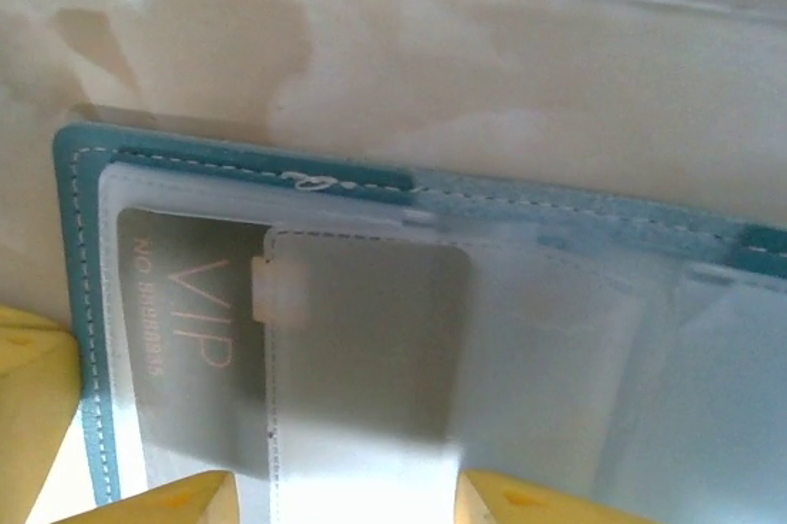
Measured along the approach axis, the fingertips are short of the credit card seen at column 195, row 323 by 11 mm.
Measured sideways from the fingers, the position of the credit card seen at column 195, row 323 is 25 mm left.
